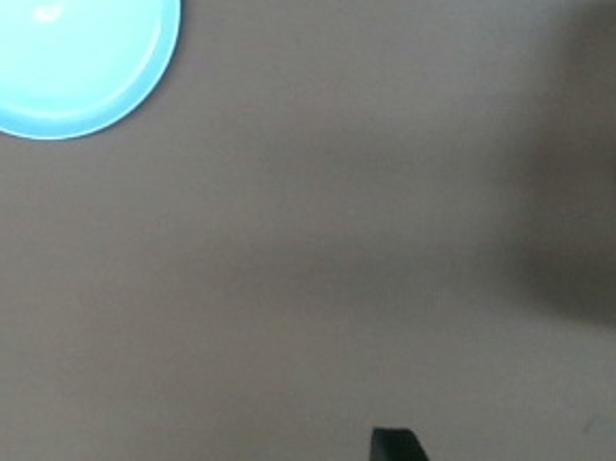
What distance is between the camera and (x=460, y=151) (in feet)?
2.12

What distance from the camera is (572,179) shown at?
66.6cm

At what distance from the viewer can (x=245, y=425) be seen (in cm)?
66.7

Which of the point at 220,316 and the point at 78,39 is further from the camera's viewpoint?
the point at 220,316

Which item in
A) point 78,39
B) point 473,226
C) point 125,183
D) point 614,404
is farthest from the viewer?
point 614,404

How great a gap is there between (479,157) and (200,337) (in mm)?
251

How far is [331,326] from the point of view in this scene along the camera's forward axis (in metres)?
0.66

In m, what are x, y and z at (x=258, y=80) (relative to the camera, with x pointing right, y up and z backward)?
(-0.037, 0.110, -0.605)

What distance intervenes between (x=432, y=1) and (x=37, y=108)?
297 mm

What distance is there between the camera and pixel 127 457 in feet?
2.15

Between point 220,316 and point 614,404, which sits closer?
point 220,316

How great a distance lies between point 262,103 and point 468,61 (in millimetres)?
155

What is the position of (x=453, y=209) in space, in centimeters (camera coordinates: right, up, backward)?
(10.8, 1.8, -65.5)

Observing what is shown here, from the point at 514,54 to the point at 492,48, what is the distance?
0.02m

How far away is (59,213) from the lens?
601 mm

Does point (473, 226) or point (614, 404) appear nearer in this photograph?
point (473, 226)

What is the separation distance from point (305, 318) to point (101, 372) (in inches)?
6.39

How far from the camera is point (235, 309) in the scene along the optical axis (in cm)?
64.3

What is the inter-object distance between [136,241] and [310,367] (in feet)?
0.55

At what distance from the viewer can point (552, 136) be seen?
0.66 metres

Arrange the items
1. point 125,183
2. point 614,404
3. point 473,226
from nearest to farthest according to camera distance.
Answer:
point 125,183 < point 473,226 < point 614,404

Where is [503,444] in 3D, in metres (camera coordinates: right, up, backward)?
(0.152, -0.169, -0.709)

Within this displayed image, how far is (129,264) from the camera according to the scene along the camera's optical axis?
2.034 ft
